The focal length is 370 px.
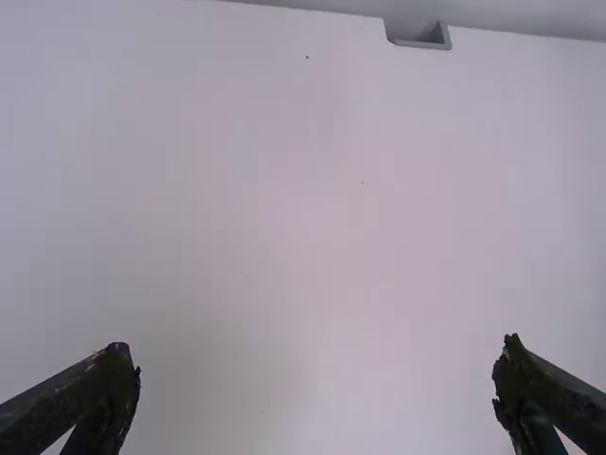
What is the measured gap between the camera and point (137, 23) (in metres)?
0.285

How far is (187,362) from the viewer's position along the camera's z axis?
8.70 inches

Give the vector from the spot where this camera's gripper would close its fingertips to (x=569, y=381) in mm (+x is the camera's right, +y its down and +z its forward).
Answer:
(50, -5, -23)

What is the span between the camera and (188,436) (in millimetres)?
210

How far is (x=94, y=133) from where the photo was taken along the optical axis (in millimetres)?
251

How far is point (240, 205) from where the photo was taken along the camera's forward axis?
258mm

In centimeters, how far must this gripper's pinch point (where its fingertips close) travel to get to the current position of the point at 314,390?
15.2

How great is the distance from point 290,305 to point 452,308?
120mm

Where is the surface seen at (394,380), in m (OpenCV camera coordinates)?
(0.055, 0.099, 0.245)

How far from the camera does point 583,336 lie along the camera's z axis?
0.939ft

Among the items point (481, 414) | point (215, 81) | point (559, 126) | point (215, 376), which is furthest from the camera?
point (559, 126)

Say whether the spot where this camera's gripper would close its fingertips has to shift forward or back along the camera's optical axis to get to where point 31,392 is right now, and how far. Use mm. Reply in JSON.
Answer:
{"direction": "back", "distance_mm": 28}

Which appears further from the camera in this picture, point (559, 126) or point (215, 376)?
point (559, 126)

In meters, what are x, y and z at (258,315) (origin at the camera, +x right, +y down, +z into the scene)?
(-0.034, 0.054, 0.239)

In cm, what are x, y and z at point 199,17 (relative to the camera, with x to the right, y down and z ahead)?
(-9.1, -17.4, 29.9)

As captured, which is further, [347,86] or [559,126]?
[559,126]

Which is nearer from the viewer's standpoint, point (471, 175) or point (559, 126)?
point (471, 175)

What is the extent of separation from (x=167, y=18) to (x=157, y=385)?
0.272 metres

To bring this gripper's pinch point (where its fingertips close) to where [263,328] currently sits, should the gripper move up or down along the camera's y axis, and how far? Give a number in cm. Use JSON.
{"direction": "down", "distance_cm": 2.8}

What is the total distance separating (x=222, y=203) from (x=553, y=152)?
0.302 m

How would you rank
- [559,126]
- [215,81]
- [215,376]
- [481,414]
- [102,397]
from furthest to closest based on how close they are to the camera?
[559,126] > [215,81] > [481,414] > [215,376] > [102,397]

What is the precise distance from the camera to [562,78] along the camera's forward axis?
1.223 ft

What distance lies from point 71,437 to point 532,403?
0.333 feet

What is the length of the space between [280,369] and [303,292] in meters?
0.051

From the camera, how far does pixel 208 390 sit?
21.9 cm

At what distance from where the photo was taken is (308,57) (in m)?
0.312

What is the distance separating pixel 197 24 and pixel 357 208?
0.198 meters
